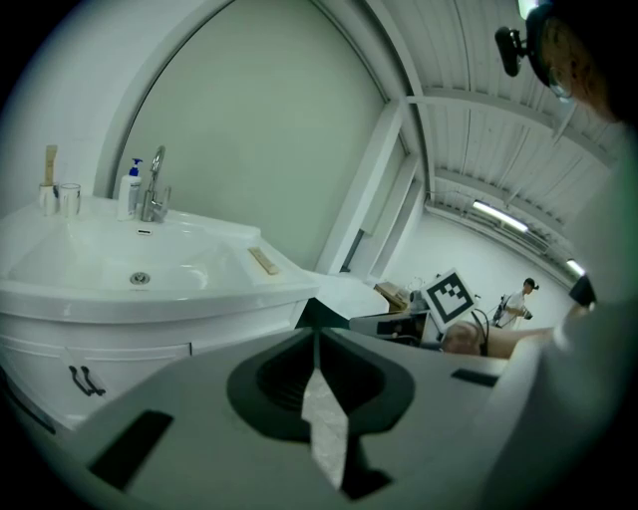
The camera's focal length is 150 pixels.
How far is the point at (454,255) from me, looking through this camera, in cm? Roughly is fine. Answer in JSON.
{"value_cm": 296}
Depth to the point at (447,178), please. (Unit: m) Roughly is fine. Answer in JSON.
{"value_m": 2.04}
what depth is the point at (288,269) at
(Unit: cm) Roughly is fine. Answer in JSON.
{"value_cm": 54}
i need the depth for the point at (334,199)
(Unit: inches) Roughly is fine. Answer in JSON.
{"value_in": 51}
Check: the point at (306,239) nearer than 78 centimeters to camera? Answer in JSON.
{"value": false}
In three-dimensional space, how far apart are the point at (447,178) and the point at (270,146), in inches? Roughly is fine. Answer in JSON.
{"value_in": 118}
